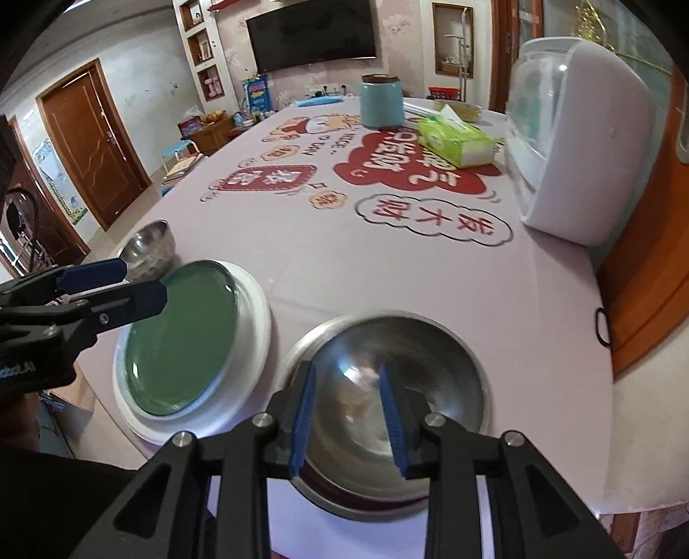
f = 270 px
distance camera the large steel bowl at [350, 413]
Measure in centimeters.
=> 15.5 cm or so.
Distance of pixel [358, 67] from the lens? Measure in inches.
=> 66.9 in or so.
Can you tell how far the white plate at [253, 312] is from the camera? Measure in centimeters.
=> Roughly 25.9 cm.
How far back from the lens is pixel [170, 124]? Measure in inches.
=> 107.7 in from the camera.
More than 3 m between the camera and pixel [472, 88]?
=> no
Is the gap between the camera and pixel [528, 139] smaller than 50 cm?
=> yes
